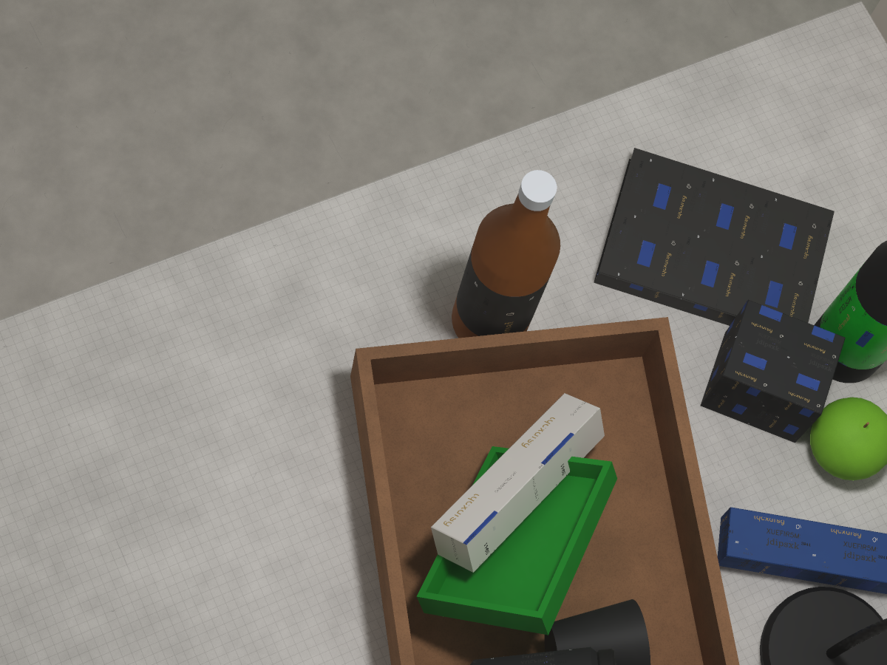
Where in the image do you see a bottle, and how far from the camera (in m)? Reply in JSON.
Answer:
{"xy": [509, 263], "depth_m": 1.649}

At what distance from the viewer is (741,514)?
1.765m

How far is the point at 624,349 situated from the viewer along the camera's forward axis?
182.0 centimetres

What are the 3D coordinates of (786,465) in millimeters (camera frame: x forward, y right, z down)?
(1828, 333, 130)

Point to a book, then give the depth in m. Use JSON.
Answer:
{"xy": [711, 242], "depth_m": 1.878}

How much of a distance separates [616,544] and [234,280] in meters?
0.448

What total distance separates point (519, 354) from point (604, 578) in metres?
0.225

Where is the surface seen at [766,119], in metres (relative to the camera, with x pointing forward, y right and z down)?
(1.966, 0.337, -0.223)

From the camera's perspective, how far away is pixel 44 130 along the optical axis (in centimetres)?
261.3

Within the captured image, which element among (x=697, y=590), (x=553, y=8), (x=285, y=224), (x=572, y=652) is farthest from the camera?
(x=553, y=8)

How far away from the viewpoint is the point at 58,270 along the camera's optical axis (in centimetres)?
254.1

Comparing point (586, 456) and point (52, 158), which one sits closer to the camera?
point (586, 456)

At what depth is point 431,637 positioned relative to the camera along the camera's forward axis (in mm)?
1724

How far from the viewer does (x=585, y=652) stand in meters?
1.616

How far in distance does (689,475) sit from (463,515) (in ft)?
0.719

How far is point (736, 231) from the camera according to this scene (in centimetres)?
188.5

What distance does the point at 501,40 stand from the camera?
2.749 m

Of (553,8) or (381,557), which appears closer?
(381,557)

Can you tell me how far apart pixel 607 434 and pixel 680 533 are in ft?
0.391
